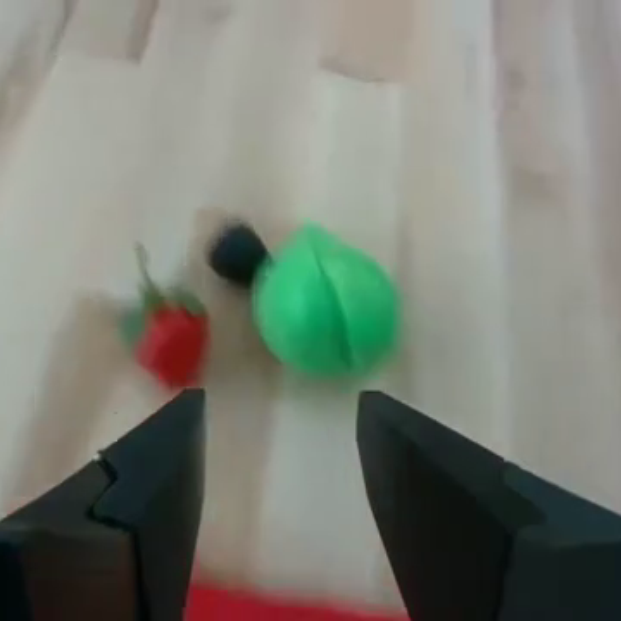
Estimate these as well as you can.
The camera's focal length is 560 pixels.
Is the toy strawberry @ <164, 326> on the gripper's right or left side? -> left
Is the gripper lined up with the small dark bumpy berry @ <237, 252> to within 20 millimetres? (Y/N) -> Y
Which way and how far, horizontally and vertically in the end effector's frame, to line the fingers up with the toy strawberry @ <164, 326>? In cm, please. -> 3.7 centimetres to the left, 2.4 centimetres down
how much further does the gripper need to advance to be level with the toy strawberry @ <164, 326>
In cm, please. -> ~10.9 centimetres
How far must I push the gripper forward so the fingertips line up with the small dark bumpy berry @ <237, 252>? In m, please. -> ~0.144 metres
